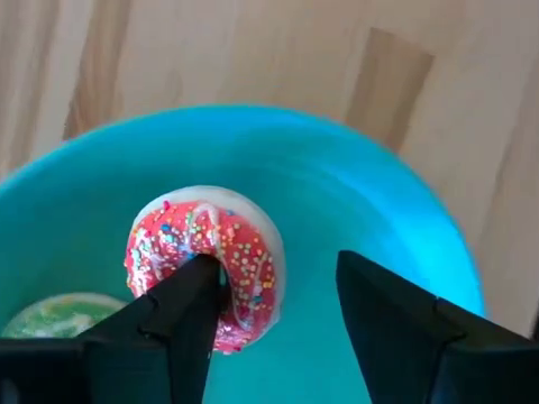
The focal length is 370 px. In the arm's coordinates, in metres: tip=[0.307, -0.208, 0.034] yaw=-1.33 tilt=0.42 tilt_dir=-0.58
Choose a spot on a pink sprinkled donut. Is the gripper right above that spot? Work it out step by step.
Pink sprinkled donut: pixel (248, 260)
Going straight down, the gripper lands at: (286, 269)
Offset right in the image ≈ -0.015 m
Offset up in the image ≈ 0.006 m
Image right, in the arm's axes = (cos(yaw), sin(yaw)) = (cos(-1.33), sin(-1.33)) = (0.238, -0.971)
Image up, in the arm's axes = (-sin(yaw), cos(yaw)) = (0.971, 0.238)
Move = offset right × image right + offset up × image up = -0.015 × (0.238, -0.971) + 0.006 × (0.971, 0.238) = (0.002, 0.016) m
New position = tip + move = (0.307, -0.208) + (0.002, 0.016) = (0.309, -0.192) m
Distance to move = √(0.002² + 0.016²) = 0.016 m
Lined up (within 0.02 m)? 0.016 < 0.02, so yes
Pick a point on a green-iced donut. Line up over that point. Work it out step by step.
Green-iced donut: pixel (63, 314)
Going straight down, the gripper lands at: (286, 269)
Offset right in the image ≈ -0.064 m
Offset up in the image ≈ -0.012 m
Image right, in the arm's axes = (cos(yaw), sin(yaw)) = (cos(-1.33), sin(-1.33)) = (0.238, -0.971)
Image up, in the arm's axes = (-sin(yaw), cos(yaw)) = (0.971, 0.238)
Move = offset right × image right + offset up × image up = -0.064 × (0.238, -0.971) + (-0.012) × (0.971, 0.238) = (-0.027, 0.059) m
New position = tip + move = (0.307, -0.208) + (-0.027, 0.059) = (0.280, -0.149) m
Distance to move = √((-0.027)² + 0.059²) = 0.065 m
Lined up to begin with (within 0.02 m)? 0.065 ≥ 0.02, so no
